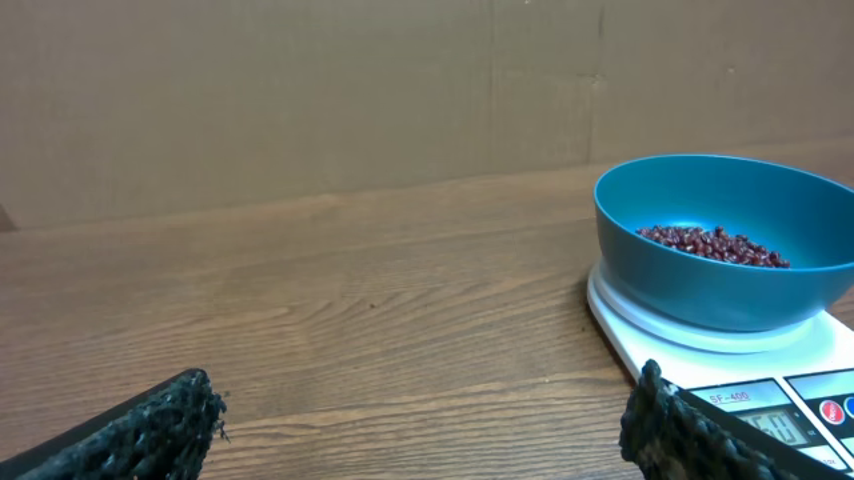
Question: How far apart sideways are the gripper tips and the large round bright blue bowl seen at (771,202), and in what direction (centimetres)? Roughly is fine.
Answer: 26 cm to the right, more or less.

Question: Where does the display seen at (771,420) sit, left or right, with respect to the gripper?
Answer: Right, that's it.

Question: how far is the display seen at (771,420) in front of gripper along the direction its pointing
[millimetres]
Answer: Roughly 102 mm ahead of the tips.

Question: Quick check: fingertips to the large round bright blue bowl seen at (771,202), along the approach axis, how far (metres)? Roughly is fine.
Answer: Approximately 0.24 m.

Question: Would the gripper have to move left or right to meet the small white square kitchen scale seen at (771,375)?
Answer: Right!

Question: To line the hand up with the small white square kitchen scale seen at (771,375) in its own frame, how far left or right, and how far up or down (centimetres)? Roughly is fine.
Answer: Move the gripper 21 cm to the right and 12 cm down.

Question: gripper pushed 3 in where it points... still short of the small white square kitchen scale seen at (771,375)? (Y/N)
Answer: Y

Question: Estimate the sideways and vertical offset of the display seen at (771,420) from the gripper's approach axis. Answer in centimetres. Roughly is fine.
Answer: Aligning the claw with the display seen at (771,420) in the gripper's frame takes 19 cm to the right and 12 cm down.

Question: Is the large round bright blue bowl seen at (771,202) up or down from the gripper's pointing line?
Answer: In the gripper frame, pointing straight at the large round bright blue bowl seen at (771,202) requires the gripper to move down.

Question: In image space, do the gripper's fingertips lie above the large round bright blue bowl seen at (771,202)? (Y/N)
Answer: N.

